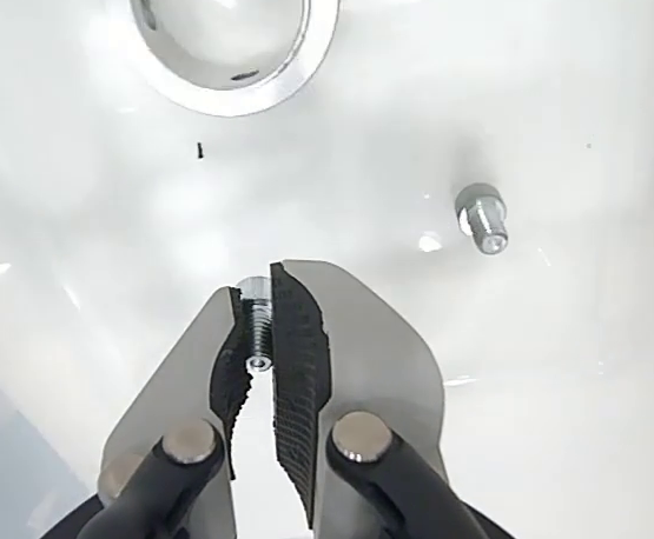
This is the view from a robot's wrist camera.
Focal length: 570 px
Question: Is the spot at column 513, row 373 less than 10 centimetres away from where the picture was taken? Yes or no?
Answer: No.

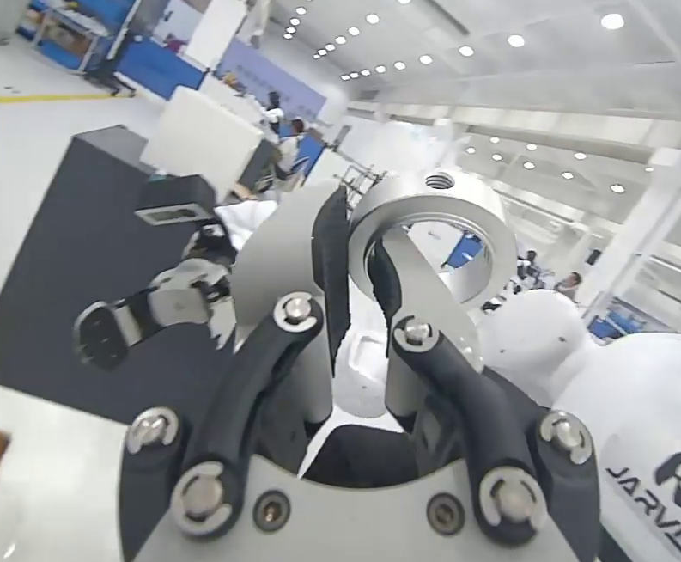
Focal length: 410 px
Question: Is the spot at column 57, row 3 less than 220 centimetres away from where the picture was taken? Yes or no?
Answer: No.

